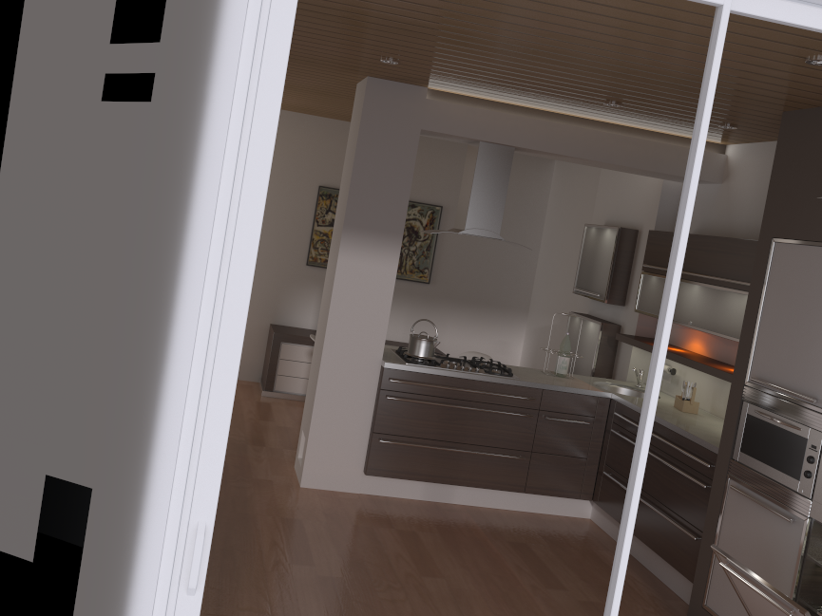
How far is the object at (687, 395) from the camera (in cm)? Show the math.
Endpoints: (686, 380), (686, 412)
True span: about 20.9 cm
Apparent span = 412 - 380 = 32 px
Focal length: about 840 px
Depth = focal length * true span / apparent span = 840 * 20.9 / 32 = 548.6 cm
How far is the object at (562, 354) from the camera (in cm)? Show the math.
Endpoints: (566, 333), (562, 375)
True span: about 30.4 cm
Apparent span = sqrt((566 - 562)^2 + (375 - 333)^2) = 42 px
Depth = focal length * true span / apparent span = 840 * 30.4 / 42 = 608.0 cm
